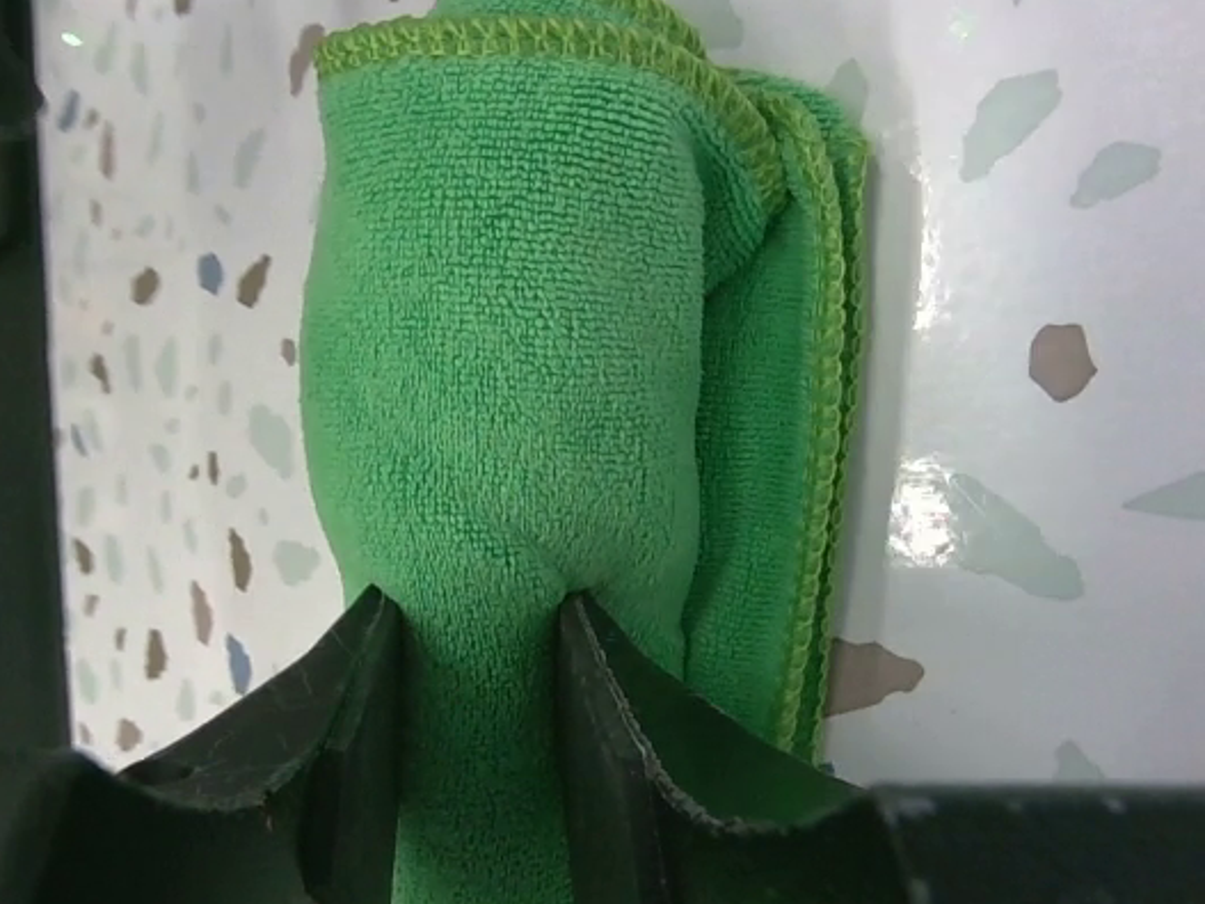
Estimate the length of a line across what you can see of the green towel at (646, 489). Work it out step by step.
Actual span ≈ 8.0 cm
Endpoints: (309, 473), (839, 499)
Apparent span = sqrt((839 - 309)^2 + (499 - 473)^2) = 531 px
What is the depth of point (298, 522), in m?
0.248
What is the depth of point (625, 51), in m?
0.116
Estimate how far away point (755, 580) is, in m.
0.140
